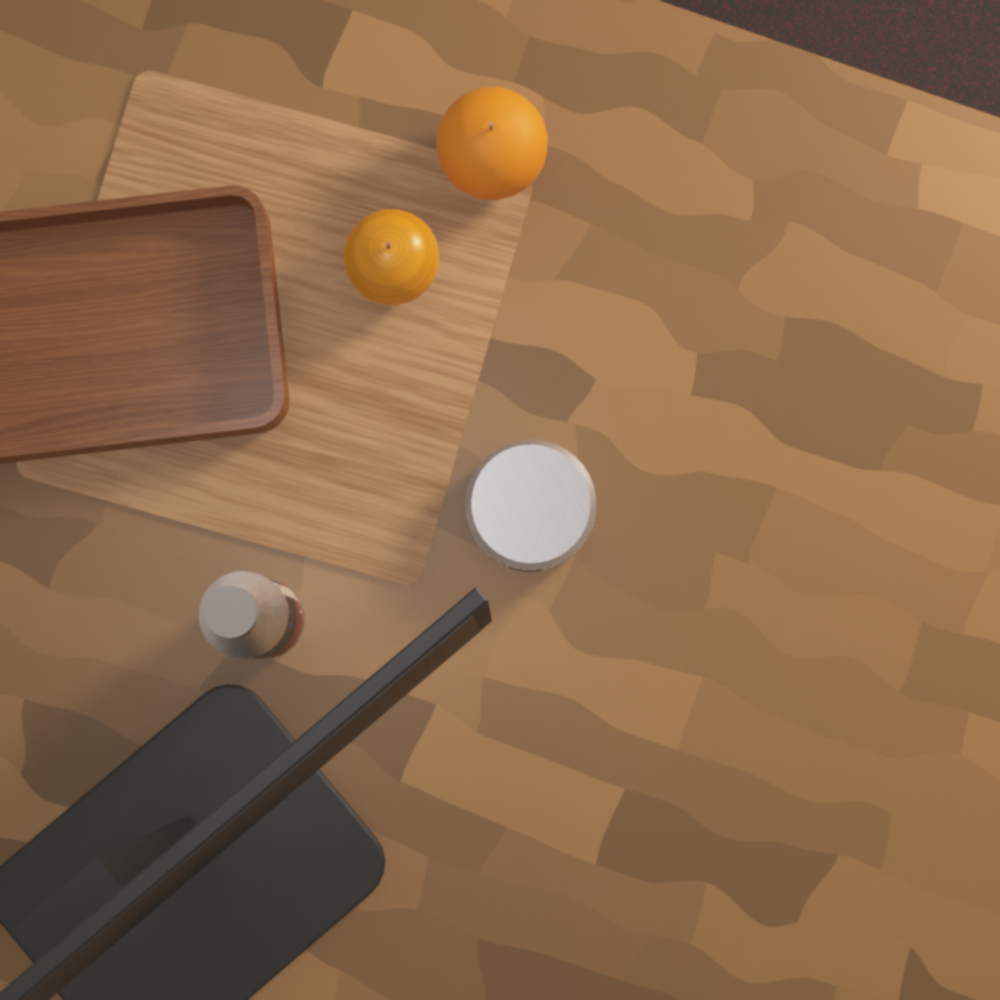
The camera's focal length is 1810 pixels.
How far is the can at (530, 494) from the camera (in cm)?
117.9
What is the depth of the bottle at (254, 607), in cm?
109.9
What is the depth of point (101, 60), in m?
1.237
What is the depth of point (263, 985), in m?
1.170
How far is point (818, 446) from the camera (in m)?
1.211
